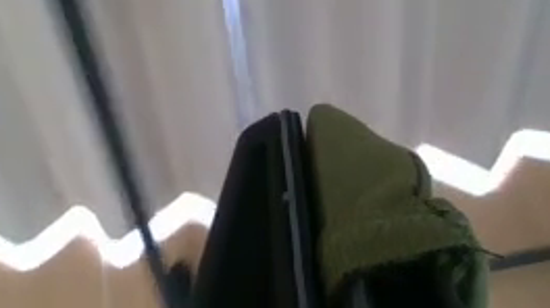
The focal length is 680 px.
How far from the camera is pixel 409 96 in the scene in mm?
1023

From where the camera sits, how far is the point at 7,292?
3.590 feet

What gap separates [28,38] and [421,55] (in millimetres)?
534

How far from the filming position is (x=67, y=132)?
953 millimetres

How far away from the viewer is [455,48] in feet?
3.215

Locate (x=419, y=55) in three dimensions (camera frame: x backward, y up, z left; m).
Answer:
(-0.971, 0.141, -0.204)

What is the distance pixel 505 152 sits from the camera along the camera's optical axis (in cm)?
116.2

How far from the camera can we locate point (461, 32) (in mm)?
957

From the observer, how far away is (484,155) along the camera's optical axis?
3.722 feet

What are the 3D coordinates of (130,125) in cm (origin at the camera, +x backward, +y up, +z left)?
(-98.7, 4.3, 21.3)

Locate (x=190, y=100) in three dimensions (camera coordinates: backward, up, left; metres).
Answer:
(-0.970, 0.077, 0.122)

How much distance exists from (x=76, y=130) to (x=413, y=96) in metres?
0.497

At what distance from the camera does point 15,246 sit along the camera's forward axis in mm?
1120

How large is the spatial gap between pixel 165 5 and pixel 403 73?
1.157 feet

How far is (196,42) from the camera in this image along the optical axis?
2.909ft

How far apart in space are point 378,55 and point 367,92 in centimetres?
7.2
